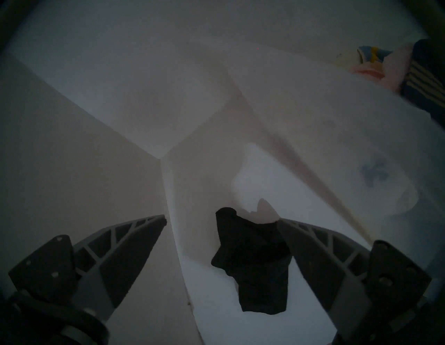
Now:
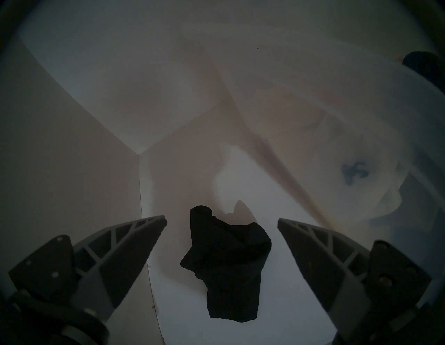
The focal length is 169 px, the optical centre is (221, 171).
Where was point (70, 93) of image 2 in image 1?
[87, 109]
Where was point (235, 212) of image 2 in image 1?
[258, 210]
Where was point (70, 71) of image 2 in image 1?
[84, 88]
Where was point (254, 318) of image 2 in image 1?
[284, 310]
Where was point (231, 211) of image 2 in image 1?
[255, 210]
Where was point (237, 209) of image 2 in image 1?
[260, 207]
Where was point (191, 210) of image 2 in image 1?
[217, 212]
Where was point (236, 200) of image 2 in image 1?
[258, 198]
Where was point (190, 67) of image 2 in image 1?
[201, 68]
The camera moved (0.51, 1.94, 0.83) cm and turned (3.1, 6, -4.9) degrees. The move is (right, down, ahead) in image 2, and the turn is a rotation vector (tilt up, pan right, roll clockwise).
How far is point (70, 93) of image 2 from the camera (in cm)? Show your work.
Match in image 1: (87, 109)
Lens distortion: too large to triangulate
Estimated depth: about 29.5 cm
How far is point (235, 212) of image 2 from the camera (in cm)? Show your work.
Match in image 1: (258, 210)
Lens distortion: small
Without the rotation = (258, 210) rotated by (-3.1, -6, 4.9) degrees = (236, 221)
Parallax in y = 221 - 212 = 9 px, too small to triangulate
Estimated depth: about 27.4 cm
